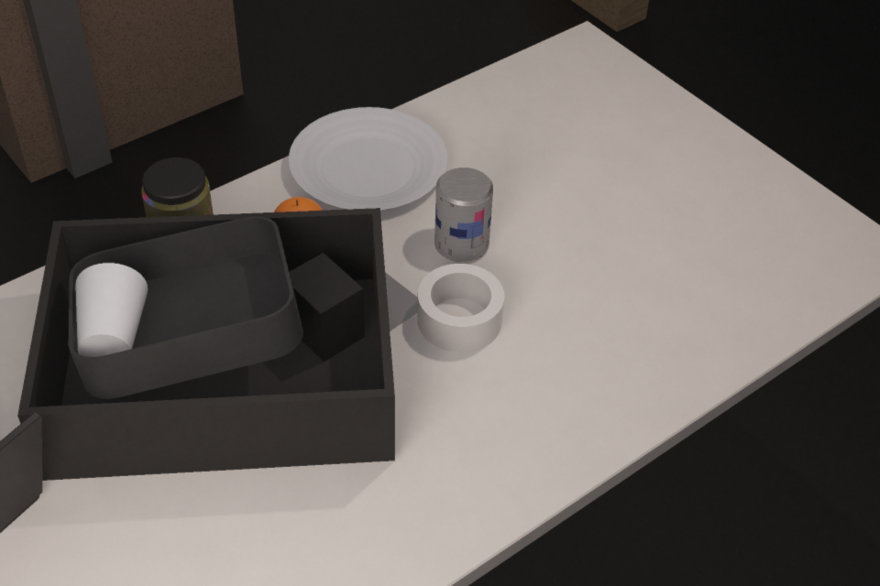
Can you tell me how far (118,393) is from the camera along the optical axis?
4.433 ft

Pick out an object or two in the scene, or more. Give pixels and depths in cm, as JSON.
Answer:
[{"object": "cup", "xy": [108, 309], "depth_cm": 137.1}, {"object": "bin", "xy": [196, 300], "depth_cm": 147.4}]

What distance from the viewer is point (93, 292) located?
1385 millimetres

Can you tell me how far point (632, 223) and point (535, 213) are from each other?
0.442ft

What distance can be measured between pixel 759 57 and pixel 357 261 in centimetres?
212.9

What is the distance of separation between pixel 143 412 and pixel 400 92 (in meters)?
2.034

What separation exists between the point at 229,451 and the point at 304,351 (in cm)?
19.3

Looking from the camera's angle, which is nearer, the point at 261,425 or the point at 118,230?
the point at 261,425

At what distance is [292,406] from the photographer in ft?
4.394

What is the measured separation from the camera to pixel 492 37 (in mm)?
3420

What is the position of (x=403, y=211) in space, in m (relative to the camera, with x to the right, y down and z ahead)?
(-0.050, -0.114, 1.719)

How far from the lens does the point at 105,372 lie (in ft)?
4.370

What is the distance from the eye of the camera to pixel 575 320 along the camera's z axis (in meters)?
1.585

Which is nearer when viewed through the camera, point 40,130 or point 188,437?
point 188,437

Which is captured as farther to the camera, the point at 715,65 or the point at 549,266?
the point at 715,65

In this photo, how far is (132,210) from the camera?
2.908 meters

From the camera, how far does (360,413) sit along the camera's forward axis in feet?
4.455

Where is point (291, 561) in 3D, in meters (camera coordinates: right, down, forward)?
(-0.160, 0.290, 1.335)
